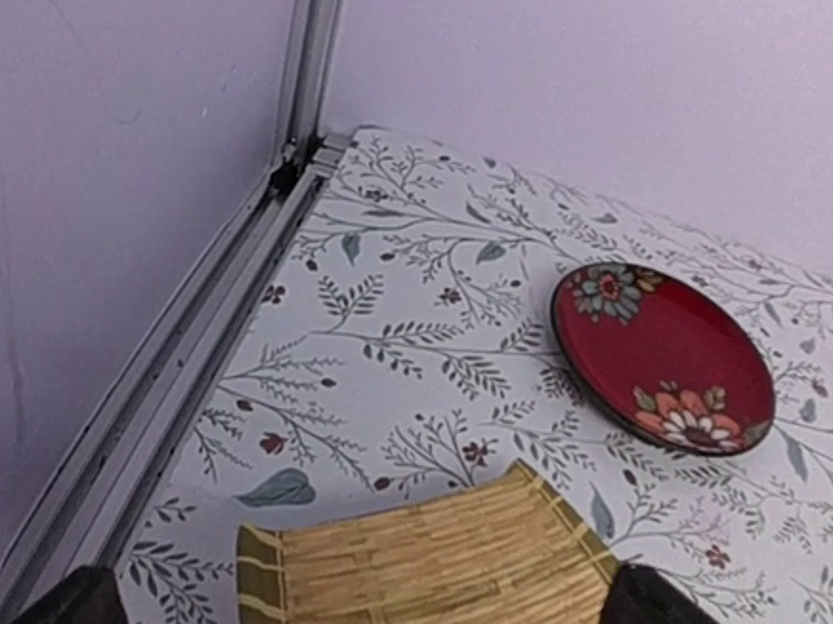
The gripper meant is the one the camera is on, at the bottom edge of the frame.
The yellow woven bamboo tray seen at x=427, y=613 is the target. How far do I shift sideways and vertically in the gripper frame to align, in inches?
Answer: You'd move 0.9 inches right and 4.6 inches down.
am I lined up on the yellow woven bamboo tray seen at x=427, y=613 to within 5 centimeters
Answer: No.
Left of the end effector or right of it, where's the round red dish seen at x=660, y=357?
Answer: Pretty sure it's right.
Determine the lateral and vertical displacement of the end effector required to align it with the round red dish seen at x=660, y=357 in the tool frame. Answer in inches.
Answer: You'd move 7.2 inches right and 4.6 inches down.
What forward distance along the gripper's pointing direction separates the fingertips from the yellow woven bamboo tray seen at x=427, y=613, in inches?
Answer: 3.2 inches or so.
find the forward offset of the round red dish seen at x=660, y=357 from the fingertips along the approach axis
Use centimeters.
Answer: Approx. 25.3 centimeters.
